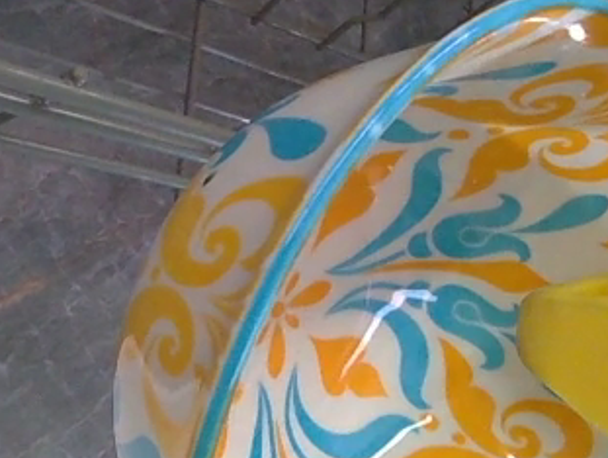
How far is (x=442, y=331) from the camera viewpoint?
0.17 meters

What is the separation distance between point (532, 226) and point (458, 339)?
0.095 ft

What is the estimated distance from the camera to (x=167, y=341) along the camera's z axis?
0.09 metres

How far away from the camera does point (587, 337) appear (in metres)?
0.15

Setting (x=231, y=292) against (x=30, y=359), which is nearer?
(x=231, y=292)

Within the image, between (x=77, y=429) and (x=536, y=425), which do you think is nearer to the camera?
(x=536, y=425)

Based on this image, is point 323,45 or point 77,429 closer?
point 77,429

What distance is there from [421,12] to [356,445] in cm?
41.3

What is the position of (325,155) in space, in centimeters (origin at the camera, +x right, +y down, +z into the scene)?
(0.2, -0.8, 8.2)

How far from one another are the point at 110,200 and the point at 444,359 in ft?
0.75

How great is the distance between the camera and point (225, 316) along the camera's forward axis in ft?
0.26

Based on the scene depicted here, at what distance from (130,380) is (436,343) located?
0.09 metres

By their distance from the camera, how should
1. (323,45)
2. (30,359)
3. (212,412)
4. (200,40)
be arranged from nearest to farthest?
(212,412) < (30,359) < (200,40) < (323,45)

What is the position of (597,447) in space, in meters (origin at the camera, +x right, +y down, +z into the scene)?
(0.058, 0.044, 0.164)

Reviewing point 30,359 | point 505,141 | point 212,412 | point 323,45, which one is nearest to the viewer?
point 212,412

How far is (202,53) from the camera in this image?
403mm

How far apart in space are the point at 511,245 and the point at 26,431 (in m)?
0.24

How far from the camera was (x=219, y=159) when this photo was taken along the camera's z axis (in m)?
0.10

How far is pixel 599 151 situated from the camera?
0.483 feet

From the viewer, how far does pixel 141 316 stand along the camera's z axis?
95 mm

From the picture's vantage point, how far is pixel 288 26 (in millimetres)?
447

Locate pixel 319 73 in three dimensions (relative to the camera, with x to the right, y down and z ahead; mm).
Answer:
(8, -91, 458)

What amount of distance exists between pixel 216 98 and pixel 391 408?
268mm
